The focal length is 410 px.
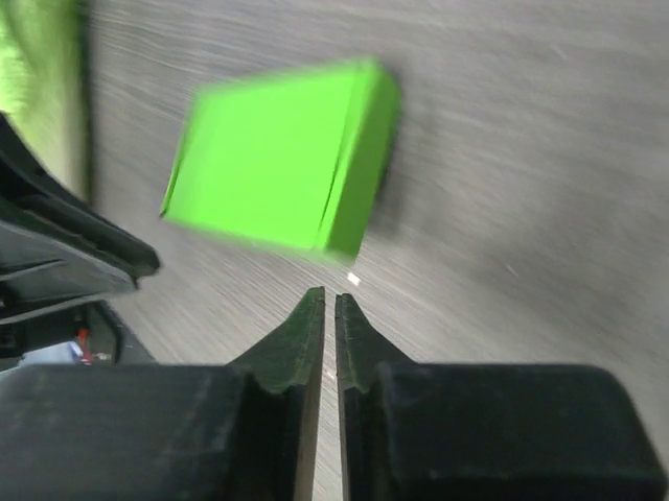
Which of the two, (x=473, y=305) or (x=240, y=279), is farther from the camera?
(x=240, y=279)

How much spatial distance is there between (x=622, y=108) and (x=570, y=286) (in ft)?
0.209

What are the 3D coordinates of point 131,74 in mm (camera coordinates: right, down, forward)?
(-173, -148, 342)

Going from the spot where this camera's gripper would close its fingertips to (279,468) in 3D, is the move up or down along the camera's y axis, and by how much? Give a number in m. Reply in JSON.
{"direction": "down", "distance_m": 0.016}

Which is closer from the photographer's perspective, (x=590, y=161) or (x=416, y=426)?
(x=416, y=426)

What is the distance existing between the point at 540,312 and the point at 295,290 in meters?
0.138

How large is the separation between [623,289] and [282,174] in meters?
0.139

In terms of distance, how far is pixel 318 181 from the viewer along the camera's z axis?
169 mm

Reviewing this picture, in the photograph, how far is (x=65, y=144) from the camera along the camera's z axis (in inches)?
15.07

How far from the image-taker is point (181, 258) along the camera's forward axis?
33.1 centimetres

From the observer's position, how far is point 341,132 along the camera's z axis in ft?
0.548

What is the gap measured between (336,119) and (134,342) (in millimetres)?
349

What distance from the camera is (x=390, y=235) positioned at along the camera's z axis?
20.0 cm

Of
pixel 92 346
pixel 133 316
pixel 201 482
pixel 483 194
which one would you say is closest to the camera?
pixel 201 482

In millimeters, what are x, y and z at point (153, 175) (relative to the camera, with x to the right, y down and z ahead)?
(-153, -62, 341)

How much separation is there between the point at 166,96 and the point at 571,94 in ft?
0.916

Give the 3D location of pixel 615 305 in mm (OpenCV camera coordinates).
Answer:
(99, 20, 143)

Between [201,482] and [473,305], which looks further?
[473,305]

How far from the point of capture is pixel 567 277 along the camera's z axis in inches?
5.99

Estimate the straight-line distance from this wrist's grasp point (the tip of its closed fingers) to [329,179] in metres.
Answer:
0.049

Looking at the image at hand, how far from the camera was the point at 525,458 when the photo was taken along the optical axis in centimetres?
3.0

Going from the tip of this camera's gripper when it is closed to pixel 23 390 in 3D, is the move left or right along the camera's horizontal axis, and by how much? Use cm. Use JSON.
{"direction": "left", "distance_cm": 2.3}

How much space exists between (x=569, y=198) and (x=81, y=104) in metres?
0.429

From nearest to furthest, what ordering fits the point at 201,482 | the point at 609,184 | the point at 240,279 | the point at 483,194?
the point at 201,482, the point at 609,184, the point at 483,194, the point at 240,279

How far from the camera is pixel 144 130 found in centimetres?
34.1

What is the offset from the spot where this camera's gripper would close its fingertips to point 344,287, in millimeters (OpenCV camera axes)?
(7, 2, 74)

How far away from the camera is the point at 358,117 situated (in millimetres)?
164
